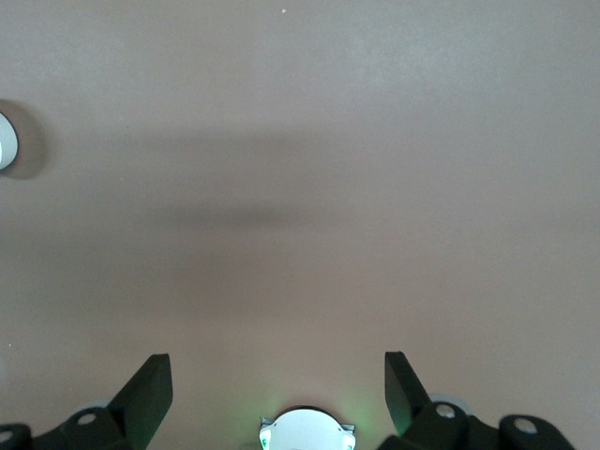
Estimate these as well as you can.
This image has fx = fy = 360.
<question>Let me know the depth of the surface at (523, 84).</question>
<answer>0.474 m</answer>
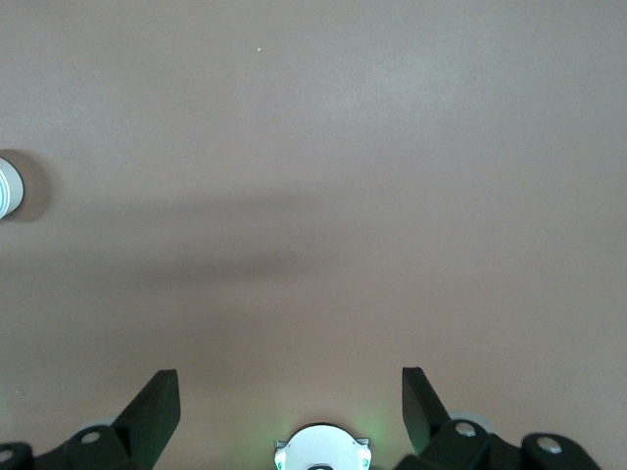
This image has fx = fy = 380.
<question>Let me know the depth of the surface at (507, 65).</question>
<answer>0.557 m</answer>
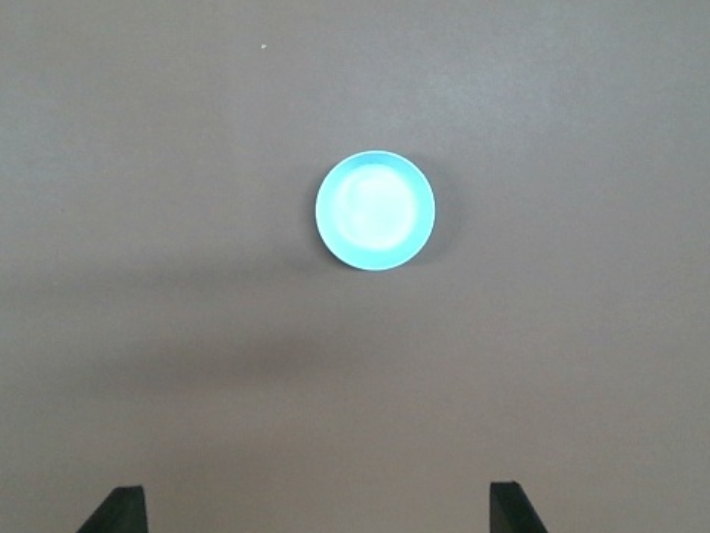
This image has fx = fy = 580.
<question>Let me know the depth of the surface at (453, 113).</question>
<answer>0.609 m</answer>
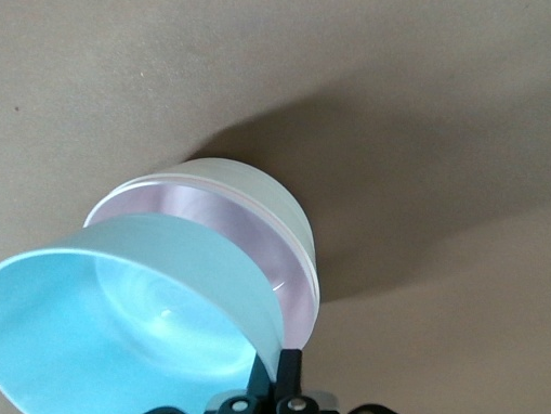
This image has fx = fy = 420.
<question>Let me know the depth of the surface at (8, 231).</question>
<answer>0.294 m</answer>
